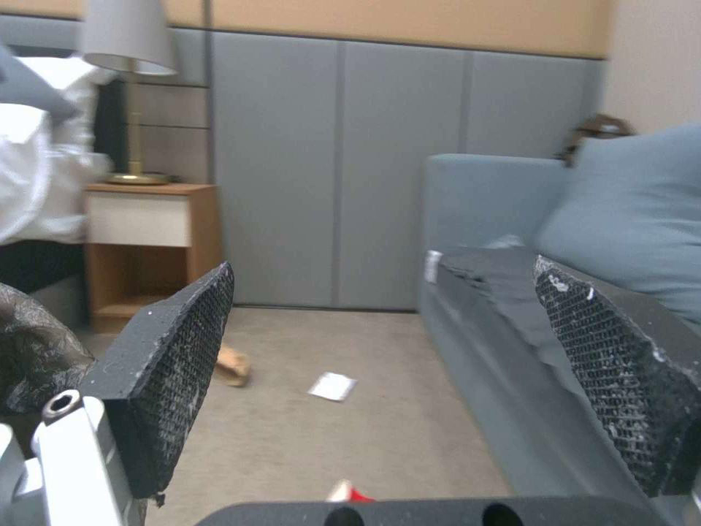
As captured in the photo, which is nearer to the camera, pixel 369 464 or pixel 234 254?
pixel 369 464

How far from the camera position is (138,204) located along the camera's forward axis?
49.18 inches

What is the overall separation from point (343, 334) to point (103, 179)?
1.01m

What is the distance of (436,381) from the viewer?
3.805 feet

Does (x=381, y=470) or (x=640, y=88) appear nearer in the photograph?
(x=381, y=470)

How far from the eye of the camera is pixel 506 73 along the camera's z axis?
1.50m

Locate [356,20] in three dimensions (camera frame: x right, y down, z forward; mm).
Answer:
(20, -766, 1480)

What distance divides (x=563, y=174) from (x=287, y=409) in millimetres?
1203

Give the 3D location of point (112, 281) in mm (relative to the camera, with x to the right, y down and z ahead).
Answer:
(-957, 55, 1404)

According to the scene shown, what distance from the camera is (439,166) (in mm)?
1388

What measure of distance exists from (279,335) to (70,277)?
2.473 ft

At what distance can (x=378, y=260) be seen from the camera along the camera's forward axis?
1617 mm

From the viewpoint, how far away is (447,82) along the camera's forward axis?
150.0cm

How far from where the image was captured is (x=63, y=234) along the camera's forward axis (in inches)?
46.39

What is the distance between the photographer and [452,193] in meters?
1.39

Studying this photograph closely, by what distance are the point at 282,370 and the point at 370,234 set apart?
2.109 feet

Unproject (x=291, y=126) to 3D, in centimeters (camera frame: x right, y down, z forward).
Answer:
(-25.7, -43.8, 150.7)

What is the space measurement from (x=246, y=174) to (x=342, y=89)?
19.37 inches

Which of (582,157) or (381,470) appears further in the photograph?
(582,157)

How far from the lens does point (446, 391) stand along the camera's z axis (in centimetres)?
111.8

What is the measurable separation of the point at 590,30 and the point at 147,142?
192.3cm
